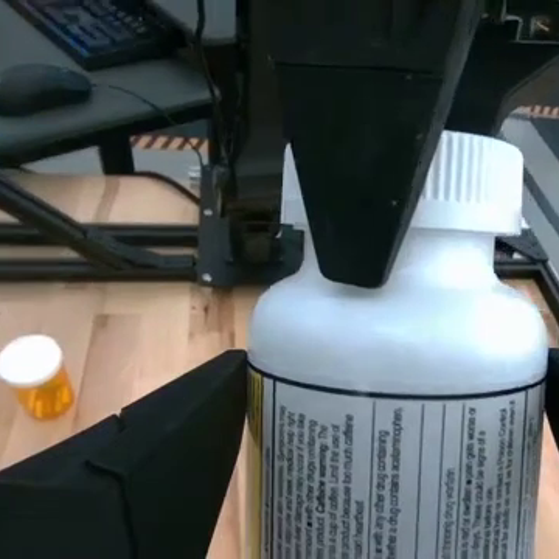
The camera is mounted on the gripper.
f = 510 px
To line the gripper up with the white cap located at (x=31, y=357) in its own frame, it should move 26.1 centimetres left and 13.6 centimetres down.
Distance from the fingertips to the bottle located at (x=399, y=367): 2.6 centimetres.
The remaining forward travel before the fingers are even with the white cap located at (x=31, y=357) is 25.1 centimetres.
